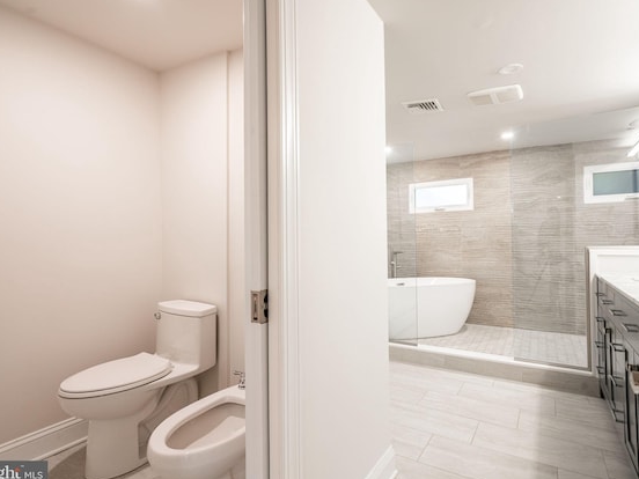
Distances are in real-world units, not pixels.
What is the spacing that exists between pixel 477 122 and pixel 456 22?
1840mm

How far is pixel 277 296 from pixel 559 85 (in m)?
2.76

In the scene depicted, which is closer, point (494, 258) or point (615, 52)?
point (615, 52)

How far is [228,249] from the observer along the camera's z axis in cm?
236

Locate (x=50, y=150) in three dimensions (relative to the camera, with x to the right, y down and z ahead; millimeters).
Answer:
(-1578, -521, 2160)

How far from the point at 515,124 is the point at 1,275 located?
4.22 m

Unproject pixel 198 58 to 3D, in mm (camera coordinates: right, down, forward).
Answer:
(-825, -1244, 2466)

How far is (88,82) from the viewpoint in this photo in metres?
2.32

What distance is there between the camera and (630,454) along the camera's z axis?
1581mm

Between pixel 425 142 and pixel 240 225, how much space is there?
2.86 metres

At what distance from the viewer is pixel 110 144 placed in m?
2.41

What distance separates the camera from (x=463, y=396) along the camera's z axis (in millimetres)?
2658

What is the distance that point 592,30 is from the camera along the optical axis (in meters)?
1.85

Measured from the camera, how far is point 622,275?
256 cm

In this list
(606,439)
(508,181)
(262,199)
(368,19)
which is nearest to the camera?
(262,199)

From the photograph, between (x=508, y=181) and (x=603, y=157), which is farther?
(x=508, y=181)

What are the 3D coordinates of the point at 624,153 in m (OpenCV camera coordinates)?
(2.47, -0.70, 2.72)

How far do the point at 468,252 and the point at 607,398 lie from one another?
2637mm

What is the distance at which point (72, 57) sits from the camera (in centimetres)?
225

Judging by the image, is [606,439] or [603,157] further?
[603,157]

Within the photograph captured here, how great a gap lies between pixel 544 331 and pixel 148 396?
318cm

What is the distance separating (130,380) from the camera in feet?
6.25

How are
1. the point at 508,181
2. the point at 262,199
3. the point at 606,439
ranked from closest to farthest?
the point at 262,199 → the point at 606,439 → the point at 508,181
